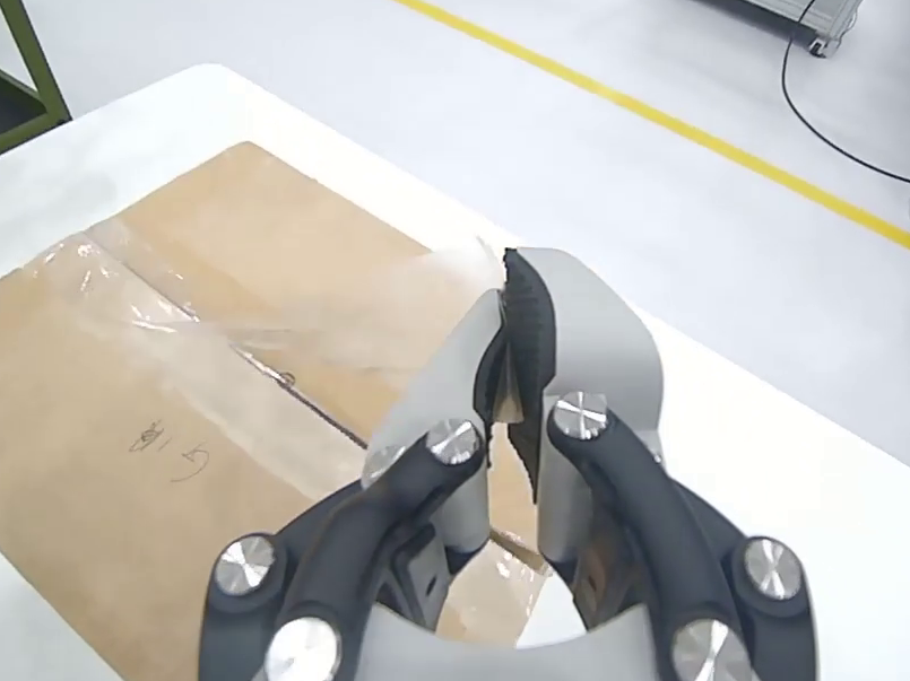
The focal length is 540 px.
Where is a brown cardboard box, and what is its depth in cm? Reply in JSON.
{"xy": [113, 411], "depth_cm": 24.5}
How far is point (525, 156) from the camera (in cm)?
170.5
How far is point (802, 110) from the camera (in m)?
2.29
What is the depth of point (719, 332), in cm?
139.5
